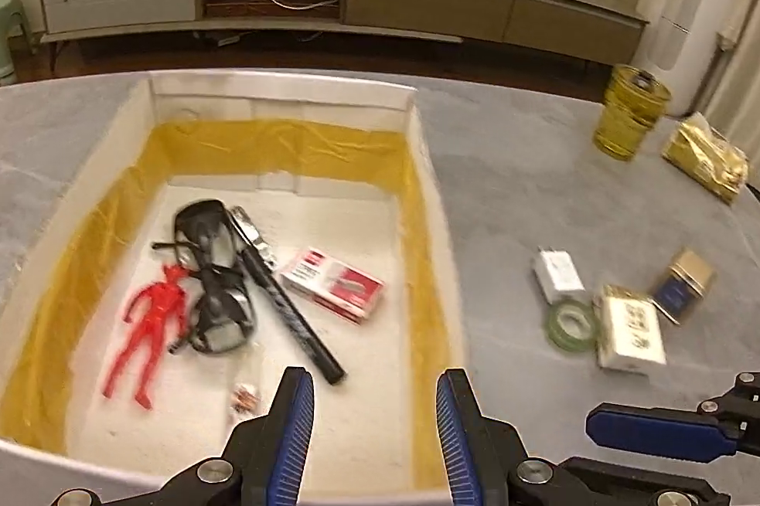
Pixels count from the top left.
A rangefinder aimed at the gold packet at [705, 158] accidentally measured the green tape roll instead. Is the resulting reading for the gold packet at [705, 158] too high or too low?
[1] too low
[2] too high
1
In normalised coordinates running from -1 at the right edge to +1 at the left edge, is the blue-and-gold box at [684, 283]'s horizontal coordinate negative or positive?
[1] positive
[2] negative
2
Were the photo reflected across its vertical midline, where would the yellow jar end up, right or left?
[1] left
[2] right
1
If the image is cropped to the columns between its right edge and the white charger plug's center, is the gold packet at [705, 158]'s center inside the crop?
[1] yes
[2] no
1
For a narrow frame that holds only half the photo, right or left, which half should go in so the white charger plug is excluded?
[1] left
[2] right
1
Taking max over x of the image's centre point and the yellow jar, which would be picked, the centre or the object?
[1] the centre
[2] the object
2
